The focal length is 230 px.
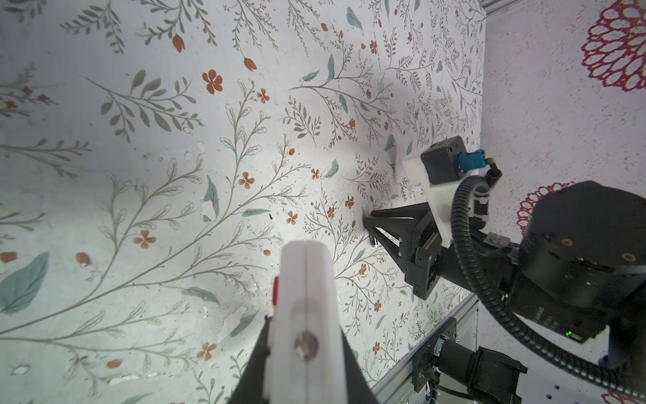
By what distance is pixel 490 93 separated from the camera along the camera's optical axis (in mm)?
635

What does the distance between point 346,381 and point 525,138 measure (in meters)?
0.802

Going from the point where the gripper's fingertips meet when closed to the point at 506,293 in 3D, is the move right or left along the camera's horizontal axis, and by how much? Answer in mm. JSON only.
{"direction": "right", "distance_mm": 178}

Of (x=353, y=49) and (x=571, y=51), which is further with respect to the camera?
(x=571, y=51)

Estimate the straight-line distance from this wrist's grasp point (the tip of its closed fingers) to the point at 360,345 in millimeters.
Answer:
290

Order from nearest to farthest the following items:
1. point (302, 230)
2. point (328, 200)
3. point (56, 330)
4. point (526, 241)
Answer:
point (56, 330)
point (526, 241)
point (302, 230)
point (328, 200)

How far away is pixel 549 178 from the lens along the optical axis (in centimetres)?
56.3

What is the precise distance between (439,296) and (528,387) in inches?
6.74

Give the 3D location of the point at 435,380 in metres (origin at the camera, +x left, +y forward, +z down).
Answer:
(-0.276, 0.472, 0.353)

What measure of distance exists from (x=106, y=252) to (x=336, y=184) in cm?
22.0

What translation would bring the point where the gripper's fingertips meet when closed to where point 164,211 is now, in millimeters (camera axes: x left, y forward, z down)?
(103, 74, -42)

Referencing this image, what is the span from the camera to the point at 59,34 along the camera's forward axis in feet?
0.428

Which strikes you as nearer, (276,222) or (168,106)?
(168,106)

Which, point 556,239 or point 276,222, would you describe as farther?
point 276,222

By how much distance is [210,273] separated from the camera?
19.1cm

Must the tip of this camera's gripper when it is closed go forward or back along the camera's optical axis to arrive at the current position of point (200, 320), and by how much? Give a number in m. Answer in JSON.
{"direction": "forward", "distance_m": 0.094}

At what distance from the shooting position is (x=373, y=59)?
311 mm

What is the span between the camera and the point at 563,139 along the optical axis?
21.34 inches

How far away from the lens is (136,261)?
15.9 cm

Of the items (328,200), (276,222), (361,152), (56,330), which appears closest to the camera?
(56,330)

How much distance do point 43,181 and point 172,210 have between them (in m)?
0.068

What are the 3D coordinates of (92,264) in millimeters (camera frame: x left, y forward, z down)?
(135, 145, 39)

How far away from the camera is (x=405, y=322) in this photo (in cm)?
41.0

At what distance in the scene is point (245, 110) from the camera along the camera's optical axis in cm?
20.2

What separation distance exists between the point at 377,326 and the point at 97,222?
0.365m

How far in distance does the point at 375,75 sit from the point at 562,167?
57.8cm

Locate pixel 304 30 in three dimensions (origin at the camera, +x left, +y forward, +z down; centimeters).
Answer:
(-0.1, 23.7, -16.6)
